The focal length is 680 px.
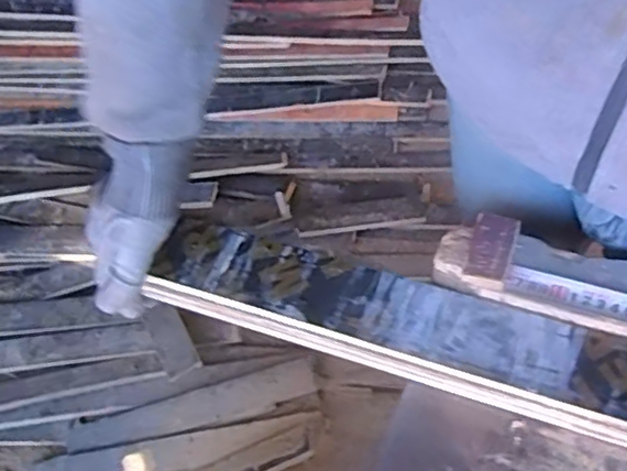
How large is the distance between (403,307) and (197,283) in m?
0.165

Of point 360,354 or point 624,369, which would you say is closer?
point 624,369

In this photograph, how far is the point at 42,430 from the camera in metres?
1.309

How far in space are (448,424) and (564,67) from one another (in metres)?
0.265

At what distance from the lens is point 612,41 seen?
353 millimetres

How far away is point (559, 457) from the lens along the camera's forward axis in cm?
46.1

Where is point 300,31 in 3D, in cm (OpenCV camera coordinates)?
(-2.2, -52.4, 180.4)

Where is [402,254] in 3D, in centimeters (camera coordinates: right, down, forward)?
(19.4, 4.4, 142.6)

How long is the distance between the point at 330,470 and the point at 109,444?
1.341 ft

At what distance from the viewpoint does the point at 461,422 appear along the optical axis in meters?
0.488

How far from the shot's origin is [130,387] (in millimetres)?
1293

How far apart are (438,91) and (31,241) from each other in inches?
38.73

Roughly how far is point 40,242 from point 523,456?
1.273 m

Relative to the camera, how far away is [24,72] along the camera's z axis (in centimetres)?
199.1

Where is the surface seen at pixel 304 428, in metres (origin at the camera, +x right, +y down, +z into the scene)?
(-0.012, 0.340, 1.169)

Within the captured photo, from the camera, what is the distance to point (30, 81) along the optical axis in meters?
1.969

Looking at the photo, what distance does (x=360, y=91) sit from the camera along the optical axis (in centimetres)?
169.0

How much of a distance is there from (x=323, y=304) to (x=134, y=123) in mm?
184

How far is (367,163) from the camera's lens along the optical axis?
1.612 m
